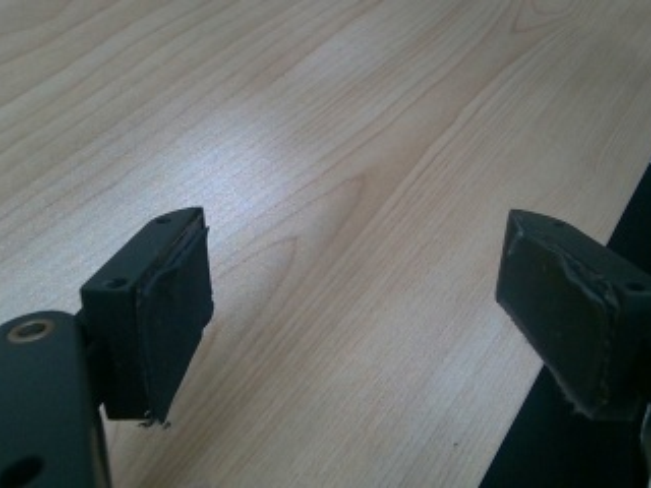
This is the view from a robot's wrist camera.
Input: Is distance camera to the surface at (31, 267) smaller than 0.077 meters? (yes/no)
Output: No
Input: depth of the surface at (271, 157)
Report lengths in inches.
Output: 6.6 inches
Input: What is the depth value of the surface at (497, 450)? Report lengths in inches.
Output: 5.9 inches
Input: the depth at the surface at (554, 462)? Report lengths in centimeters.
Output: 15.9 centimeters
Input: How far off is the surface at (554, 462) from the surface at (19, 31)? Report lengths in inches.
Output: 9.7 inches
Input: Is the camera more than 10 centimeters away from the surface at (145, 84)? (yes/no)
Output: Yes
